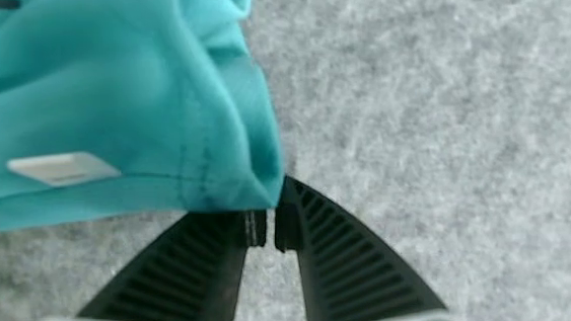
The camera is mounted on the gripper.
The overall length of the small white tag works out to 25mm.
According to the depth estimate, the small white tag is 127mm from the camera.
